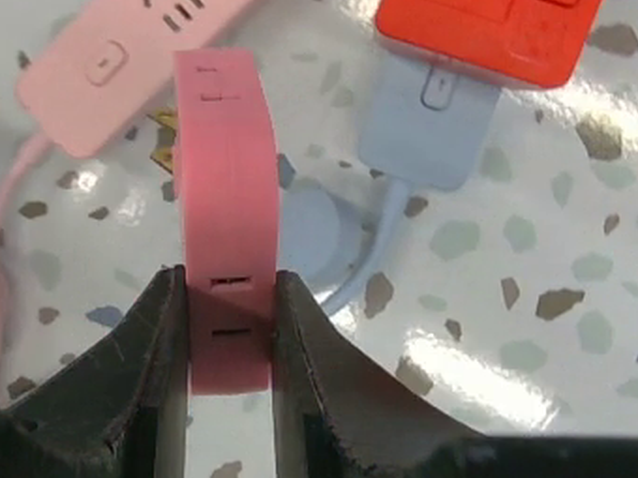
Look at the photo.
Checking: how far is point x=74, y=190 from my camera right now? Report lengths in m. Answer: 0.328 m.
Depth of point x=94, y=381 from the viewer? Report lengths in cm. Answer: 8.8 cm.
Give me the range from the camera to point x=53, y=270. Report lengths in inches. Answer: 13.3 in.
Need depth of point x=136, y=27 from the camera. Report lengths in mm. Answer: 275 mm.
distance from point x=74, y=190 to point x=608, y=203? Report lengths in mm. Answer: 229 mm.
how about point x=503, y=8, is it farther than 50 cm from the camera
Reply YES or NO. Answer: NO.
